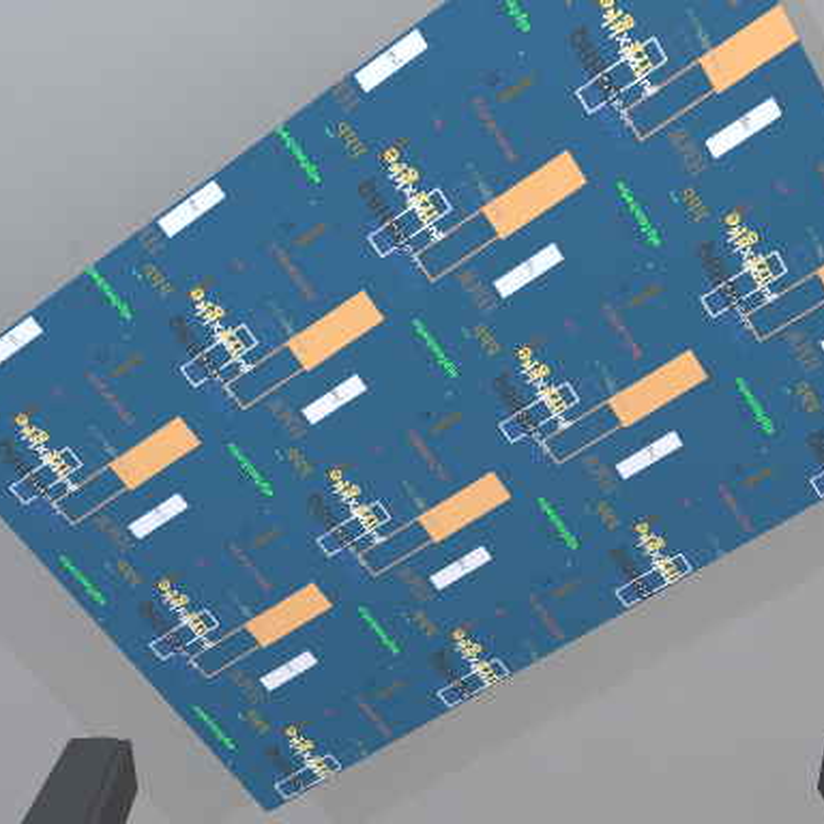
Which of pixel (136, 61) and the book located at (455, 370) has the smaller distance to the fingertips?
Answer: book located at (455, 370)
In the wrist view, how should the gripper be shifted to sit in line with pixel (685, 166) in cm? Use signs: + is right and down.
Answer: (4.8, -8.1)
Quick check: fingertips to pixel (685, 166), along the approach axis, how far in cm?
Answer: 9.0
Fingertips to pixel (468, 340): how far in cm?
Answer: 9.8
